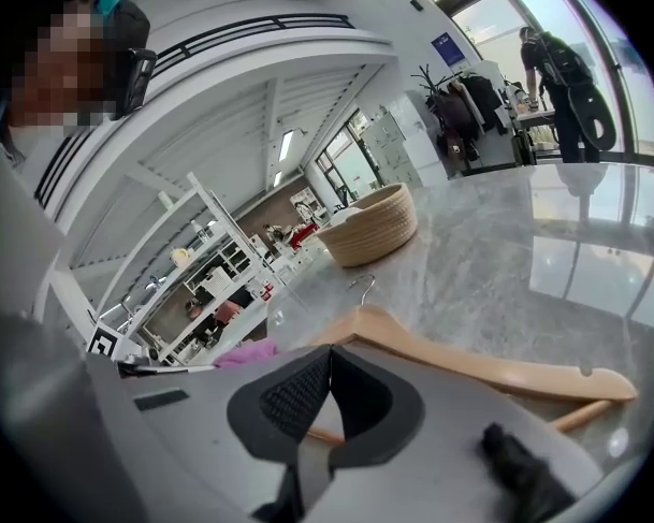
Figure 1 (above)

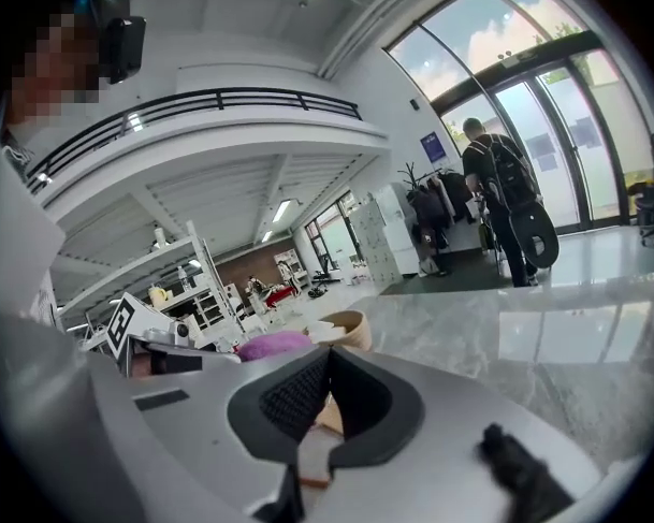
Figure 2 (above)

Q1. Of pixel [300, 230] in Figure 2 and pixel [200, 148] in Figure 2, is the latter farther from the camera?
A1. No.

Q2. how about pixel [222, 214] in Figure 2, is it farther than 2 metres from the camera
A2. Yes.

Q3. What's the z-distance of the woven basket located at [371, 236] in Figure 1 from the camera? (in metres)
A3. It's roughly 0.27 metres from the lens.

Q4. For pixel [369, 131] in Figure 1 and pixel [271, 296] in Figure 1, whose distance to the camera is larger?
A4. Pixel [369, 131] in Figure 1 lies farther out.

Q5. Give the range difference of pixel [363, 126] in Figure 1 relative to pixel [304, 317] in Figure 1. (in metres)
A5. Just about 2.37 metres.

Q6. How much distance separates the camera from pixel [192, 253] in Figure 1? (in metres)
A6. Maybe 1.25 metres.

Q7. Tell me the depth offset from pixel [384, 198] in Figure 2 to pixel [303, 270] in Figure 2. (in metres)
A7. Approximately 2.87 metres.

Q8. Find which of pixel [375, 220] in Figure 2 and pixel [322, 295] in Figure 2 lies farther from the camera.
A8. Pixel [322, 295] in Figure 2 lies farther out.

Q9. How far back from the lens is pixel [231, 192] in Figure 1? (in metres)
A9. Somewhere near 4.10 metres.

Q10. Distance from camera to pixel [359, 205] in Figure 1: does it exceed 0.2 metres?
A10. Yes.

